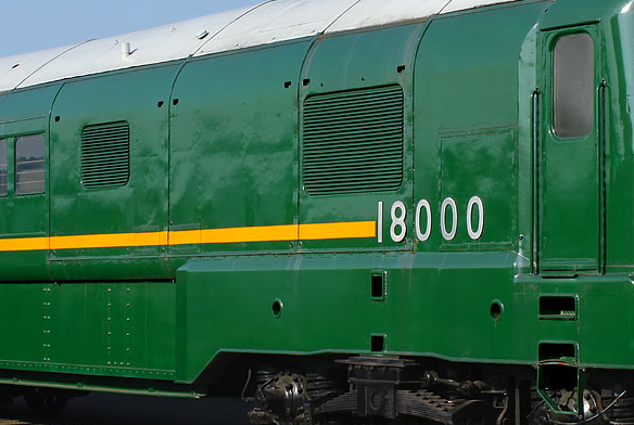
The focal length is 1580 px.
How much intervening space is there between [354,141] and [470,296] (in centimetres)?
193

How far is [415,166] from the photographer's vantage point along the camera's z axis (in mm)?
12140

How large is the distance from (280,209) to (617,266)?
3656 millimetres

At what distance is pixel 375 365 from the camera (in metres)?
12.4

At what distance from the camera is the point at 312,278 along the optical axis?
505 inches

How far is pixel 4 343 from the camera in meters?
17.1

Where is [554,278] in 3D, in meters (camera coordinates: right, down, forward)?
(1.64, 0.45, 10.91)

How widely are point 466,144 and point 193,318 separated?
3515mm

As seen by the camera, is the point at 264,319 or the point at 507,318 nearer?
the point at 507,318

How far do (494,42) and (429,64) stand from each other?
2.23ft

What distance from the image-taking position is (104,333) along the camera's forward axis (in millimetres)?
15495

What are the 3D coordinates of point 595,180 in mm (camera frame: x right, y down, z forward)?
(1897, -218, 10728)

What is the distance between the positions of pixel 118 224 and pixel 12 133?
2.33m

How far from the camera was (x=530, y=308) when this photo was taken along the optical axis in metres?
11.0

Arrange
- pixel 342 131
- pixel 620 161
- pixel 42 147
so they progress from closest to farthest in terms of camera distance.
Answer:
1. pixel 620 161
2. pixel 342 131
3. pixel 42 147

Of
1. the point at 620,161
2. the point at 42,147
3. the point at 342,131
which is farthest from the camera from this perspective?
the point at 42,147

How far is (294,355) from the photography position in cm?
1318

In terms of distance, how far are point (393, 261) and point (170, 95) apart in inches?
140

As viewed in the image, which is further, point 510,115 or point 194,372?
point 194,372

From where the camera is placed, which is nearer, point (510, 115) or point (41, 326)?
point (510, 115)

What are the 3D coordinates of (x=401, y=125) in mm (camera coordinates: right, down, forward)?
(657, -683, 12321)

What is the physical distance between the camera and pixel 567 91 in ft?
36.2

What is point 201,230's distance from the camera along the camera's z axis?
46.9ft
